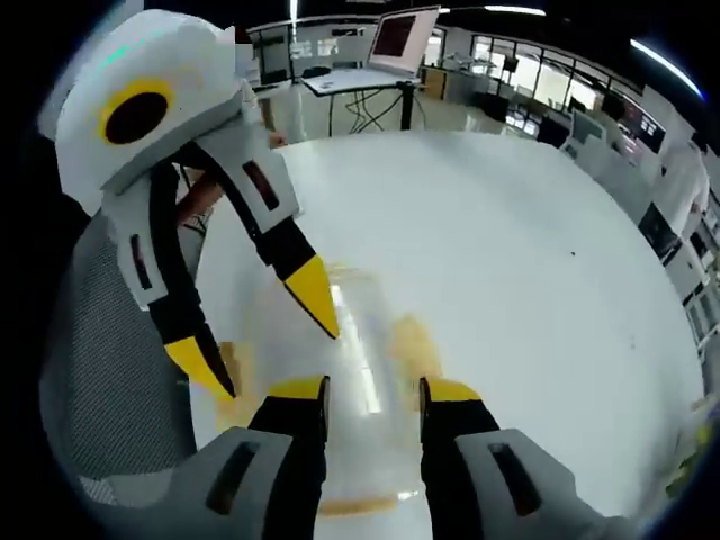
Of the spot at pixel (439, 93) and the spot at pixel (386, 296), which sits deeper in the scene?
Answer: The spot at pixel (439, 93).
distance from camera to the spot at pixel (394, 264)?
Answer: 0.29 meters.
In this image, is the spot at pixel (327, 226) over 0.17 meters away from the camera? Return a boolean.
Answer: True
For the spot at pixel (502, 296) and the spot at pixel (511, 415), which is farther from the camera?
Answer: The spot at pixel (502, 296).
How far away does the spot at pixel (388, 468) sit from the point where this was shot?
Answer: 0.16 meters.
